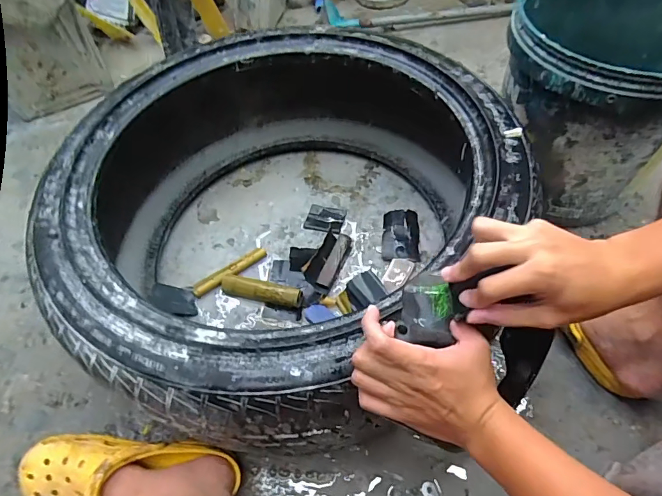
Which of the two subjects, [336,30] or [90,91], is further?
[90,91]

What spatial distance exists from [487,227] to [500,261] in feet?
0.11

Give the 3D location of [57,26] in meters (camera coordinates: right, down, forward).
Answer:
(-0.627, -0.507, 0.957)

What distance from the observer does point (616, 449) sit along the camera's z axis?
548 millimetres

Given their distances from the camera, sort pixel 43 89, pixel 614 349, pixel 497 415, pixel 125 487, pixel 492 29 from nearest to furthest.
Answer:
1. pixel 497 415
2. pixel 125 487
3. pixel 614 349
4. pixel 43 89
5. pixel 492 29

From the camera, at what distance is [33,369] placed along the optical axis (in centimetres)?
68.1

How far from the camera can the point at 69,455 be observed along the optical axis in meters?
0.51

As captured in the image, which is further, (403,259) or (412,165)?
(412,165)

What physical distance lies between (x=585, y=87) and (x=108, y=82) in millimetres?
1078

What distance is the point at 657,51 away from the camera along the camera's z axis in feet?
2.28

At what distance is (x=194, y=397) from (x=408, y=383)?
0.655 ft

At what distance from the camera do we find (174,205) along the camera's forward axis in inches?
32.20

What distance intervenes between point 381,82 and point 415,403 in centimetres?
54.4

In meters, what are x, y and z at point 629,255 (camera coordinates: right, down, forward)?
(0.226, 0.006, 0.316)

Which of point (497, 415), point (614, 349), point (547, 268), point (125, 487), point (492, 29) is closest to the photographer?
point (547, 268)

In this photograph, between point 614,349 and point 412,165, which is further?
point 412,165

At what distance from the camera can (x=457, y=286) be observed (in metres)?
0.36

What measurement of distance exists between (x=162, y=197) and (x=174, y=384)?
53.4 cm

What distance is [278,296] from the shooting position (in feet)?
2.27

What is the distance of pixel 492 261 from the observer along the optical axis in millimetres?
321

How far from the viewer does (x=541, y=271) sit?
0.976 ft

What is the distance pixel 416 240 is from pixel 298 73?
371mm

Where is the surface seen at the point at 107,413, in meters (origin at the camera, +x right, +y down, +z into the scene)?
(-0.339, 0.250, 0.634)
